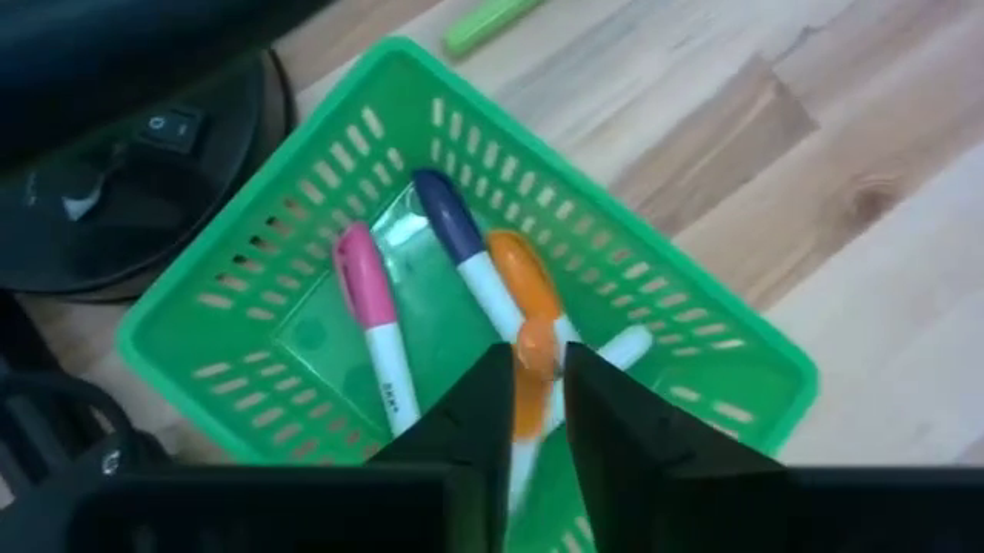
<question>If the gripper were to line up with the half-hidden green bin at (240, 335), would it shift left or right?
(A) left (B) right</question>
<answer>(A)</answer>
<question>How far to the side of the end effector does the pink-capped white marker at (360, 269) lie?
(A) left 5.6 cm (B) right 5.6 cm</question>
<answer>(A)</answer>
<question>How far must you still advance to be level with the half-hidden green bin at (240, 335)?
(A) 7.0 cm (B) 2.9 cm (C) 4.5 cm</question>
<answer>(C)</answer>
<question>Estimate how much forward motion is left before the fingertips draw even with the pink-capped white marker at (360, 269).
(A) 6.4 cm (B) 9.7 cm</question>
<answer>(A)</answer>
